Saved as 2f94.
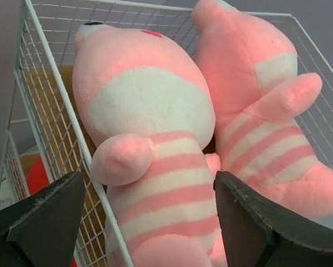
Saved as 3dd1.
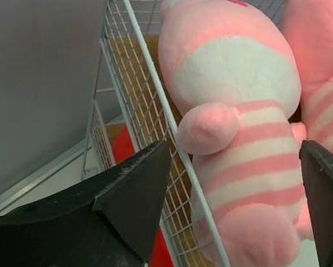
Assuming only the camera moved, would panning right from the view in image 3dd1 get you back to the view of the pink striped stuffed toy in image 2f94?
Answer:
yes
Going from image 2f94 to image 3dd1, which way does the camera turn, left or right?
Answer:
left
